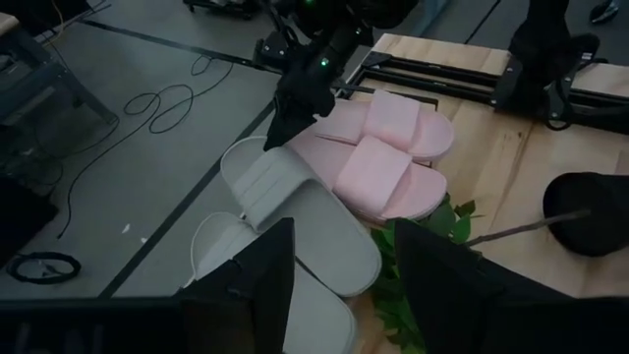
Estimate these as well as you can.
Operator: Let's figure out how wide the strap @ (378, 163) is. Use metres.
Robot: 0.069 metres.
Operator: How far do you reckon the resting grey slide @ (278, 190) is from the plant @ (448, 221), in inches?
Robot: 8.3 inches.
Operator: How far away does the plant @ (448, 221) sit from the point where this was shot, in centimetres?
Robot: 38.1 centimetres.
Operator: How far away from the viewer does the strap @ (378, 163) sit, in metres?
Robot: 0.418 metres.
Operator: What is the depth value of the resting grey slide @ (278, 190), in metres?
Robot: 0.403 metres.
